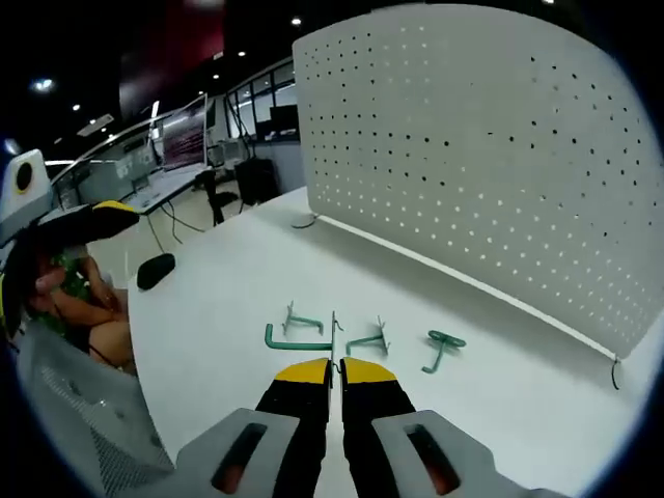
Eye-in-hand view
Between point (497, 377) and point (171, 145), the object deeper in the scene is point (171, 145).
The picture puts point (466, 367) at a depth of 18 cm.
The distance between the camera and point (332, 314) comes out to 25 cm.
